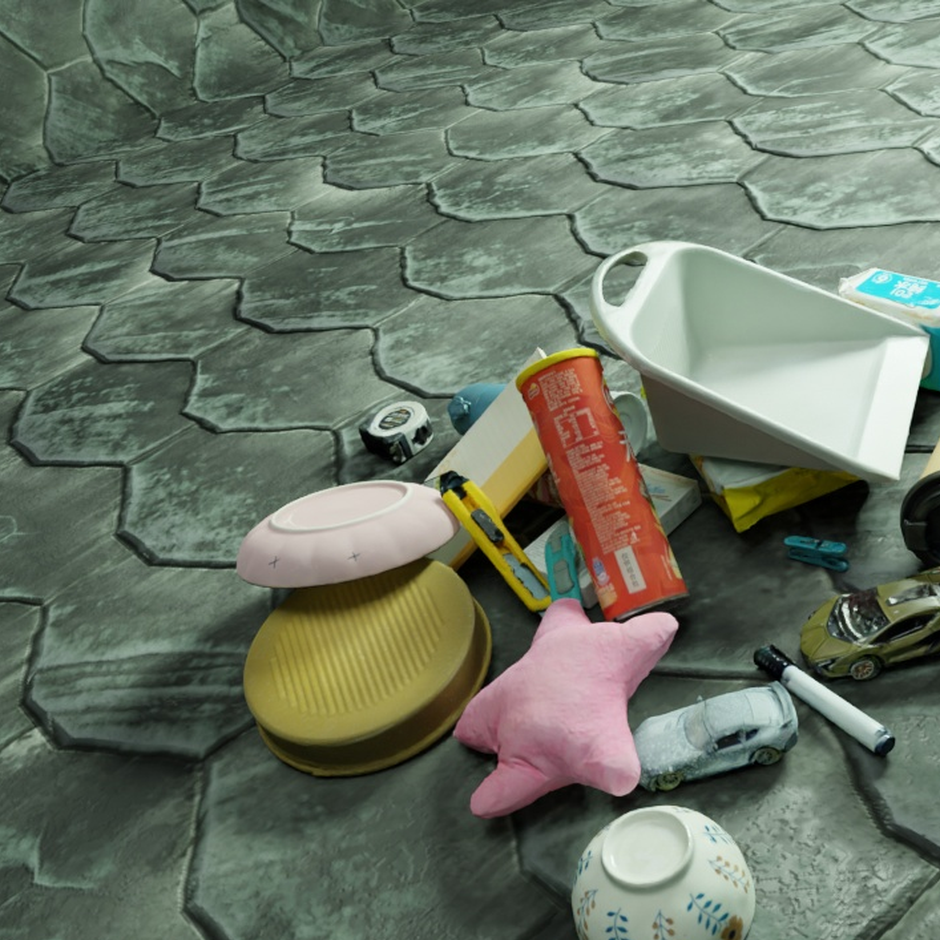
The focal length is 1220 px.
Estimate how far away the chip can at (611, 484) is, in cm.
96.3
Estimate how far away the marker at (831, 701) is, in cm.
85.5
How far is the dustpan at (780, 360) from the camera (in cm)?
102.3
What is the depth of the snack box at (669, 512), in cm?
105.6
